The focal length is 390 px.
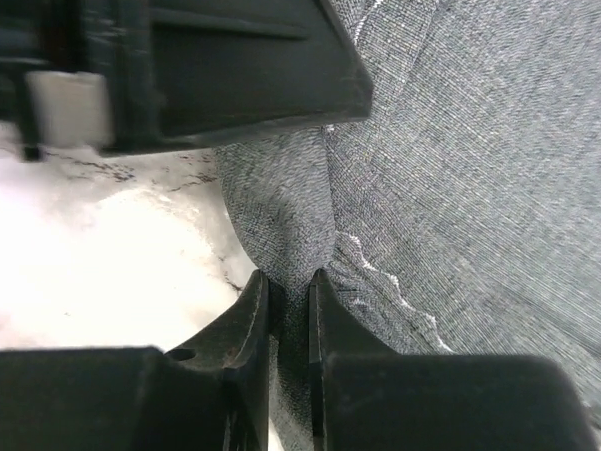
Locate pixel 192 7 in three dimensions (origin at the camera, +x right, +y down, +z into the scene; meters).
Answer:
(-0.021, -0.042, 0.077)

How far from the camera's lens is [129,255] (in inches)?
5.88

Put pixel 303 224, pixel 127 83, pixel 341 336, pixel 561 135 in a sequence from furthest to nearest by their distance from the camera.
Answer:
1. pixel 561 135
2. pixel 303 224
3. pixel 341 336
4. pixel 127 83

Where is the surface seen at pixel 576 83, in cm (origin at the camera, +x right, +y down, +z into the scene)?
(10.7, -5.5, 14.8)

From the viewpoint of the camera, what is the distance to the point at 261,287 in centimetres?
12.5

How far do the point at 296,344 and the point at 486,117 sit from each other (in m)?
0.110

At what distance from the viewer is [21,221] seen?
0.474ft

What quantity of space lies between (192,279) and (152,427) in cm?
11.5

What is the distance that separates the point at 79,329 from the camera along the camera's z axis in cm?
15.3

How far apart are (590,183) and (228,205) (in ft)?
0.475

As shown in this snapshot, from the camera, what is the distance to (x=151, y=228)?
148 mm

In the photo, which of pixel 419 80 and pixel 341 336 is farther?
pixel 419 80

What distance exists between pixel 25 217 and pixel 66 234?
0.050 feet

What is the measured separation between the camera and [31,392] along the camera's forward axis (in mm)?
32

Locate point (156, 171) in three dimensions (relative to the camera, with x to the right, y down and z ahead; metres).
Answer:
(-0.052, -0.020, 0.144)

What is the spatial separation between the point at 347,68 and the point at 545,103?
0.297 feet

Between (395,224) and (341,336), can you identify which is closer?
(341,336)

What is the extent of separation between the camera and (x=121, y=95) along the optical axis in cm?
6.4

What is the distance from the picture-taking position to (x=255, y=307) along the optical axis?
10.6 cm

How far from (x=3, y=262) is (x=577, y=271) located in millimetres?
229

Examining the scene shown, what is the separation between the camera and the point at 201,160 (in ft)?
0.474

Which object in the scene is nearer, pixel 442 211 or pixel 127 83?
pixel 127 83

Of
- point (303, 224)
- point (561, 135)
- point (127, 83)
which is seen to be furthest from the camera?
point (561, 135)
